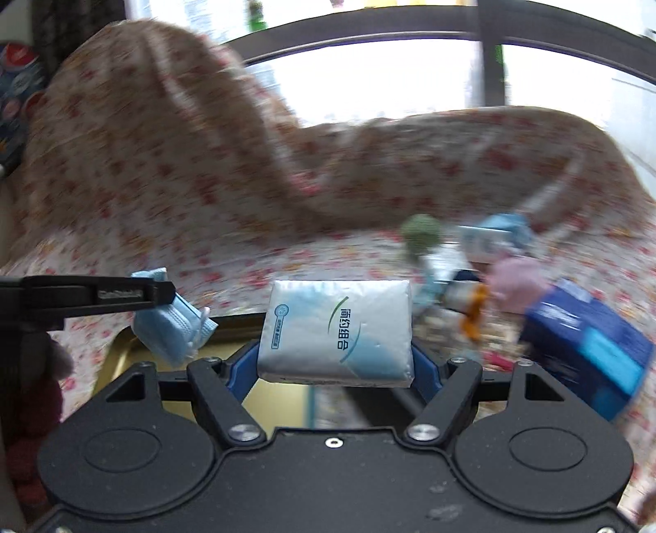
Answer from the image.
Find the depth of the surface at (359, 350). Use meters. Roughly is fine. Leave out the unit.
0.11
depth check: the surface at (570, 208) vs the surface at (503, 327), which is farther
surface at (570, 208)
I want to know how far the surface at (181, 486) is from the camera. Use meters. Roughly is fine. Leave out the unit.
0.04
